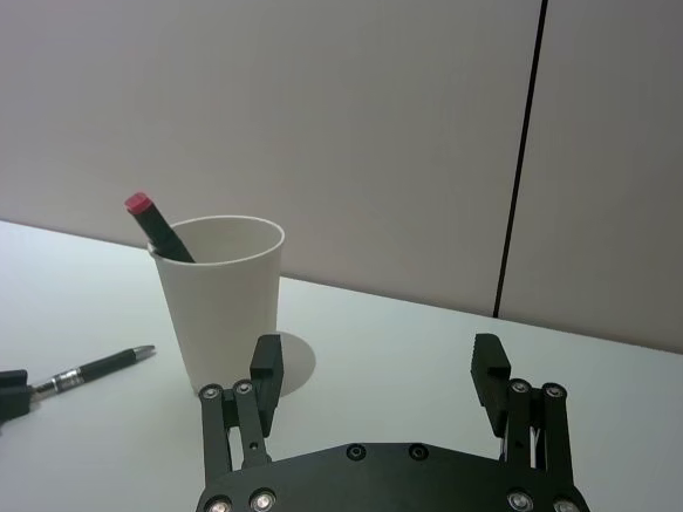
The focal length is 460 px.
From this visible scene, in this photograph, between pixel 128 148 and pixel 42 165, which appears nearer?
pixel 128 148

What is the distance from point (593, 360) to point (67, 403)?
1.334 feet

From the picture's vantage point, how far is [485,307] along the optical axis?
44.3 cm

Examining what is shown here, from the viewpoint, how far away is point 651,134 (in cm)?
33.6

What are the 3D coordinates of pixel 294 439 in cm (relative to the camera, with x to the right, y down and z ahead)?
(-3.0, 11.9, 29.9)

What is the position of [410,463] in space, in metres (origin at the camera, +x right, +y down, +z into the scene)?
(0.017, 0.051, 0.113)

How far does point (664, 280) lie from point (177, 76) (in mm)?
487

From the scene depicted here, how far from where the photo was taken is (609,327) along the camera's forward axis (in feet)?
1.33

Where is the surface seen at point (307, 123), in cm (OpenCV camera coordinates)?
(-3.2, -12.5, 43.4)

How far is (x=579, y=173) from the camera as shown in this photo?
0.36 m

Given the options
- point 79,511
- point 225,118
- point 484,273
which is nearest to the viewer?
point 79,511

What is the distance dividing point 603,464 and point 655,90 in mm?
261

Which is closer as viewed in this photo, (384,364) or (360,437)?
(360,437)

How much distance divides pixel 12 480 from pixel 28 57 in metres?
0.47

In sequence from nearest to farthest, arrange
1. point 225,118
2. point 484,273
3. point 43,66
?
point 484,273, point 225,118, point 43,66

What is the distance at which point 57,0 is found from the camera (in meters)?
0.48

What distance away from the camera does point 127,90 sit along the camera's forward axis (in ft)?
1.62

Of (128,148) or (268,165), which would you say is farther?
(128,148)

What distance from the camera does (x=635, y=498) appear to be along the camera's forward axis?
26.2 cm

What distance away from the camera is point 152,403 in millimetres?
327

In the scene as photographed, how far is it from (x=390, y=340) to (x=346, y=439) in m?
0.12

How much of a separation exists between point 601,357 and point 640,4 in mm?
270

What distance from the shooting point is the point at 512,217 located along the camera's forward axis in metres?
0.40
